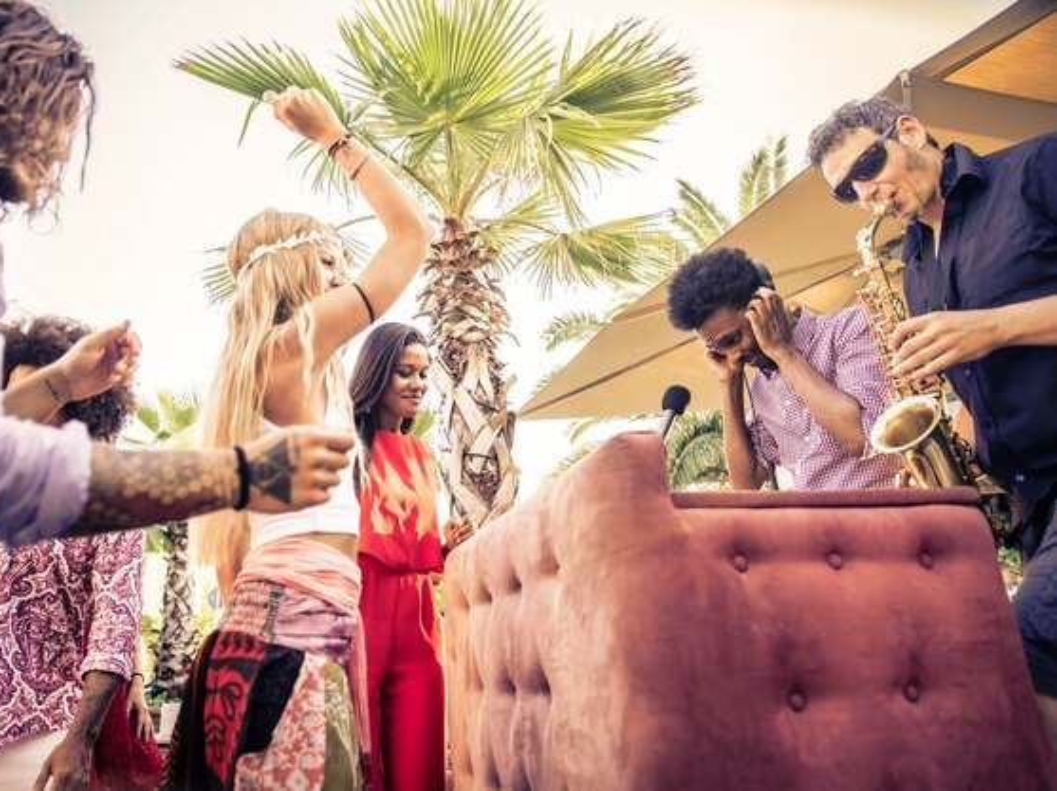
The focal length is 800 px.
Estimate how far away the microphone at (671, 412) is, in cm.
251.2
